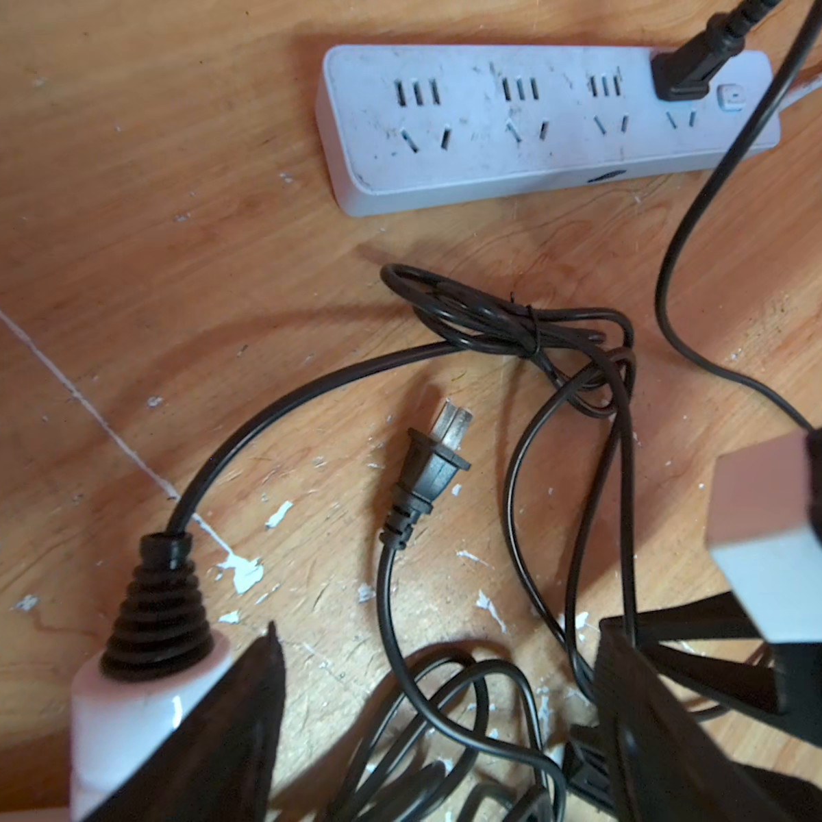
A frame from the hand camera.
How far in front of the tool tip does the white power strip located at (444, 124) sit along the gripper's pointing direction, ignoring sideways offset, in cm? approximately 11.8cm
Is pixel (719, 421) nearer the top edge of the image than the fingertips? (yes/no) yes
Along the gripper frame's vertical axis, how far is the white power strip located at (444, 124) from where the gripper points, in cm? up 9.5cm
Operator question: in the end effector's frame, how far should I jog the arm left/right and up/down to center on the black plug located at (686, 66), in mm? right 103mm, then up 116mm
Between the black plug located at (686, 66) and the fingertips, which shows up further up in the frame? the black plug located at (686, 66)
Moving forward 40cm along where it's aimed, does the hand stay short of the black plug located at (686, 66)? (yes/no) no
